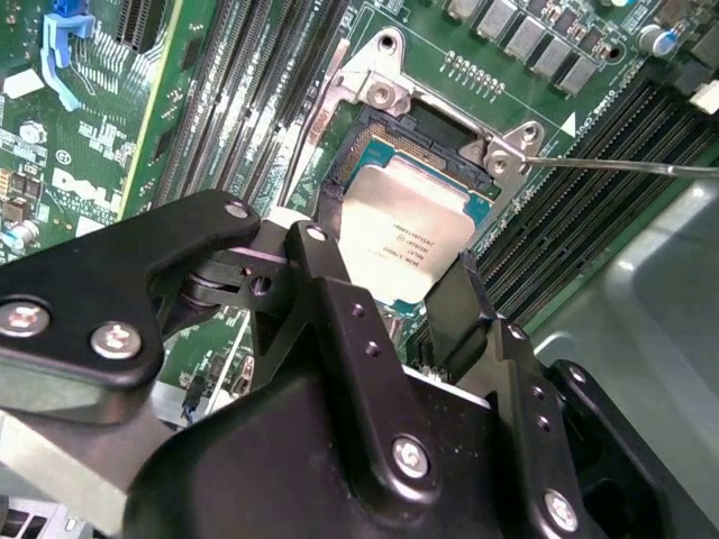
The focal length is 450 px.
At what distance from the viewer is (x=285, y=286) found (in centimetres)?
10.9

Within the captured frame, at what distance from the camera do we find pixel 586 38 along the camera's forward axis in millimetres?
131

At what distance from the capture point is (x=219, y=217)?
0.329 feet

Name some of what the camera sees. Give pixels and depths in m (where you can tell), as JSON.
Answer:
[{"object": "cpu", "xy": [407, 224], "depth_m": 0.143}, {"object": "thin wire lever", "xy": [629, 167]}]

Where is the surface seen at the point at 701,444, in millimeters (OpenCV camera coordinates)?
(97, 50, 125)

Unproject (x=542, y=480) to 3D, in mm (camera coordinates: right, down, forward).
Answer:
(30, 35, 72)

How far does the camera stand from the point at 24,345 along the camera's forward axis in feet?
0.178

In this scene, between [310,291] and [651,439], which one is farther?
[651,439]

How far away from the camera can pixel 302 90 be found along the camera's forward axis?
0.140 metres

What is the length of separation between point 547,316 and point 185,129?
0.162 metres

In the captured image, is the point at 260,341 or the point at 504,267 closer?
the point at 260,341

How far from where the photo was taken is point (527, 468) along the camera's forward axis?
0.238ft

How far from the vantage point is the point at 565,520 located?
0.216 ft

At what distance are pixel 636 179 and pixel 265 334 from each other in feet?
0.445

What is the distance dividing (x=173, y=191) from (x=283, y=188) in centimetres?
3.9

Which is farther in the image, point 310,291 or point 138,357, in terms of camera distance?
point 310,291

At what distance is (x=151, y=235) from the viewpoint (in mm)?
84

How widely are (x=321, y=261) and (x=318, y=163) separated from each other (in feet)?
0.209
